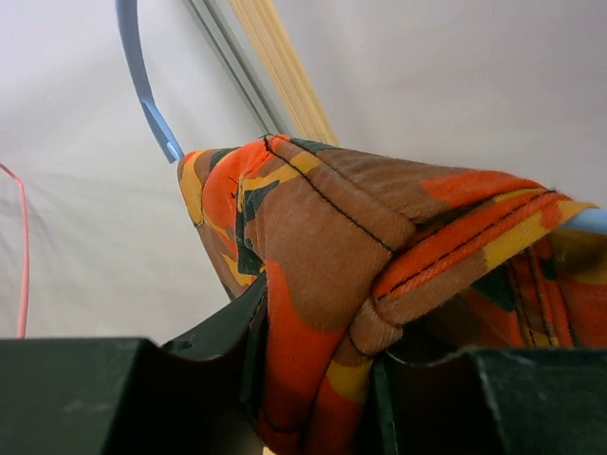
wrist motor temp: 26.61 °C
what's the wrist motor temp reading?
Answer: The wrist motor is at 26.61 °C.
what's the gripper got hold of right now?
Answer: It's pinching a piece of patterned fabric between its black fingers.
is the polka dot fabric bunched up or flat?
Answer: Bunched up, but it's camo, not polka dot.
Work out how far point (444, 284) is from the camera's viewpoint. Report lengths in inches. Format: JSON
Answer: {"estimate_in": 3.0}
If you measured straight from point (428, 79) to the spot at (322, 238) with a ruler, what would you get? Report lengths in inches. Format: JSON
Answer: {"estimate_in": 16.7}
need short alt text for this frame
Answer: Orange and brown camouflage cloth bunched up in a black gripper, with a pale background behind it.
